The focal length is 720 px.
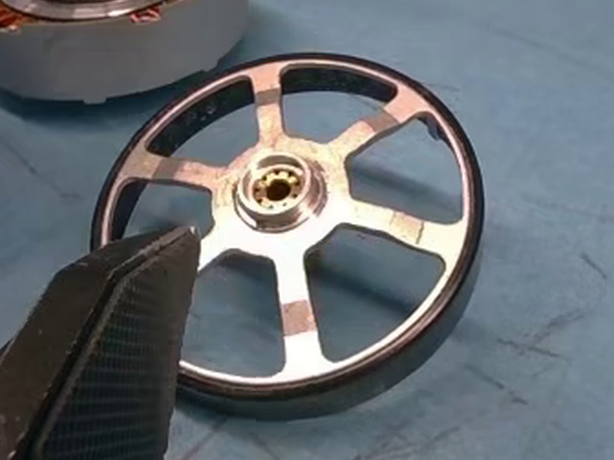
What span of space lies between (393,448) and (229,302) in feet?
0.170

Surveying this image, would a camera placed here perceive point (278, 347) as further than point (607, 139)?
No

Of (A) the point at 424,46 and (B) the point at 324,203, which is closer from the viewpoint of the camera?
(B) the point at 324,203

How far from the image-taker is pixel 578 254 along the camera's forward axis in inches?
7.06

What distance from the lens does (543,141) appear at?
0.696 ft

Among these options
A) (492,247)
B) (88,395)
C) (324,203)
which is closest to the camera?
(88,395)

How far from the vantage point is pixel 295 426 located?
0.151 meters

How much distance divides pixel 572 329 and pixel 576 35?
0.447ft

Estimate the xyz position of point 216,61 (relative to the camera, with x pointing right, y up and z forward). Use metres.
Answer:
(-0.029, 0.055, 0.236)

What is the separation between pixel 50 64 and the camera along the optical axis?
0.213 meters

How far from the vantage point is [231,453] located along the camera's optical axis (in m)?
0.148

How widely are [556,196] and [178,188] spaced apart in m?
0.104

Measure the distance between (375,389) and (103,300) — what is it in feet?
0.271

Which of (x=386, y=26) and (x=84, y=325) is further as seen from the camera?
(x=386, y=26)

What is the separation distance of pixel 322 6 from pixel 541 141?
108 mm

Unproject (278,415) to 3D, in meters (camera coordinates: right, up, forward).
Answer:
(-0.005, -0.037, 0.148)

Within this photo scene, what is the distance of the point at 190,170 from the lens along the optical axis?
0.548ft

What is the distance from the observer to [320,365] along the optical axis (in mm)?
143

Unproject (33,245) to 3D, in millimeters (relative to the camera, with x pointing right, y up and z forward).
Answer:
(-69, -4, 189)

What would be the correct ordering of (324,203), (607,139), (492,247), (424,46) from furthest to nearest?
1. (424,46)
2. (607,139)
3. (492,247)
4. (324,203)

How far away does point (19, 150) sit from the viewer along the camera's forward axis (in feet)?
0.709

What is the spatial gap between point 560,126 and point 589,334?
7.9 cm

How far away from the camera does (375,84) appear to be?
178 millimetres
